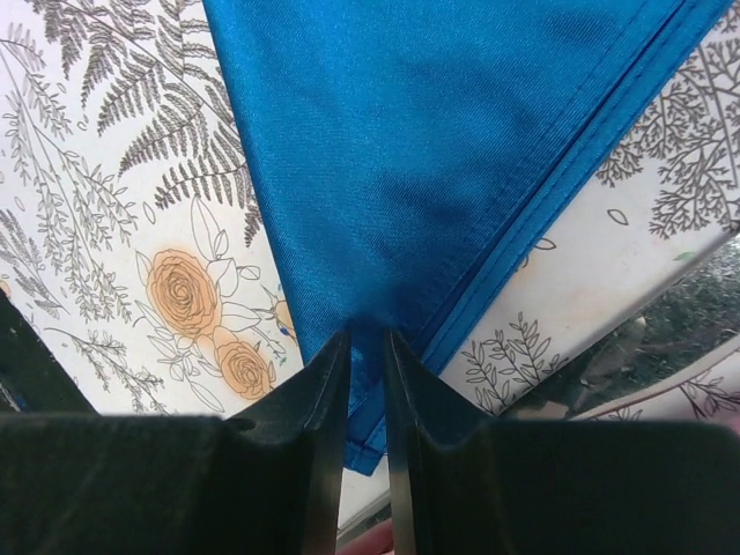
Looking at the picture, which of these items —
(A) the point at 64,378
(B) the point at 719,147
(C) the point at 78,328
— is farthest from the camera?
(A) the point at 64,378

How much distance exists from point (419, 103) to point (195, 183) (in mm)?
91

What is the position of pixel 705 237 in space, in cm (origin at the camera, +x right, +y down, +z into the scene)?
(8.0, -1.1, 10.7)

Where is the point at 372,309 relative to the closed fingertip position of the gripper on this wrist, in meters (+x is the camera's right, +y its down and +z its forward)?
(0.002, -0.010, 0.001)

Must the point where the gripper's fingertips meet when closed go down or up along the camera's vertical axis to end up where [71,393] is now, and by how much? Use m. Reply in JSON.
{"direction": "down", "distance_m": 0.045}

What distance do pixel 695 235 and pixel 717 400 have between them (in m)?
0.045

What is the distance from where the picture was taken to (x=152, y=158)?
0.574 feet

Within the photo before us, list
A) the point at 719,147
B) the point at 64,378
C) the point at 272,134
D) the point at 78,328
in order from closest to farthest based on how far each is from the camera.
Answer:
1. the point at 719,147
2. the point at 272,134
3. the point at 78,328
4. the point at 64,378

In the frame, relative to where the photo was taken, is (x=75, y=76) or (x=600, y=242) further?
(x=75, y=76)

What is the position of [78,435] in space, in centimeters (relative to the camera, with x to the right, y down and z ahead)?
(-2.2, 1.1, 3.4)

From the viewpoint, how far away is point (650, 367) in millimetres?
122

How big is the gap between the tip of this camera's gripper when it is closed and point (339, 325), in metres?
0.013

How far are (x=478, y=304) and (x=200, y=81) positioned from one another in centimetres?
11.9

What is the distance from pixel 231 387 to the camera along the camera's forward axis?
0.195 metres

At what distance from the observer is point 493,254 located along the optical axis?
12.9 centimetres

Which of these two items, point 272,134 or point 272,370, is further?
point 272,370

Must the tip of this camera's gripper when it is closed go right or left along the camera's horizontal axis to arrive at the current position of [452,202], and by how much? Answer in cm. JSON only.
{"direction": "right", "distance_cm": 2.5}

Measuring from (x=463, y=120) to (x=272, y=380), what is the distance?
0.402ft

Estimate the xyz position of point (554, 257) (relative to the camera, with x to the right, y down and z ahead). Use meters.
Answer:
(0.050, -0.007, 0.124)

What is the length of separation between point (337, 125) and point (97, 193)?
12.2 centimetres

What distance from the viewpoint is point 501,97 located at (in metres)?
0.115

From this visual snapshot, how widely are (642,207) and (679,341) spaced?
0.120ft

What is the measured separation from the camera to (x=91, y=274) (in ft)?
0.700

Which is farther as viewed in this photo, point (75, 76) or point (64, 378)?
point (64, 378)

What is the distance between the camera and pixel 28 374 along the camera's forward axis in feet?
0.893

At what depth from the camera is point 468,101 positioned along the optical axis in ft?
0.389

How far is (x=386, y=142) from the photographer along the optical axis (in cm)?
13.1
